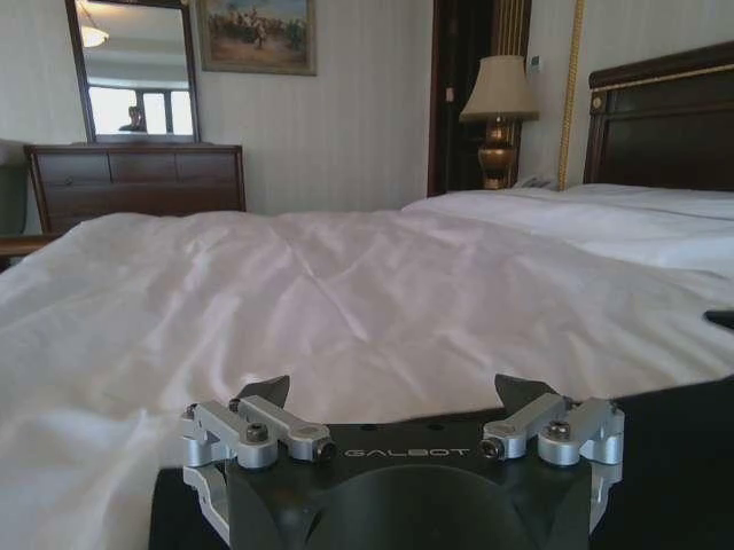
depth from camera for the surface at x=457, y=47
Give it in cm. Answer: It's about 350 cm away.
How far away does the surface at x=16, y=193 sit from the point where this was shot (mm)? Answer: Maybe 2600 mm.
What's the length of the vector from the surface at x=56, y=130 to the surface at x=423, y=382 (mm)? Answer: Just about 3400 mm.
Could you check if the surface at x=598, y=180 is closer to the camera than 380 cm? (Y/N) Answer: Y.
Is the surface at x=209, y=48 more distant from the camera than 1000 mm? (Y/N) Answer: Y.
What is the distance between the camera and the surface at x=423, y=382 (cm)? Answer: Depth: 38 cm.
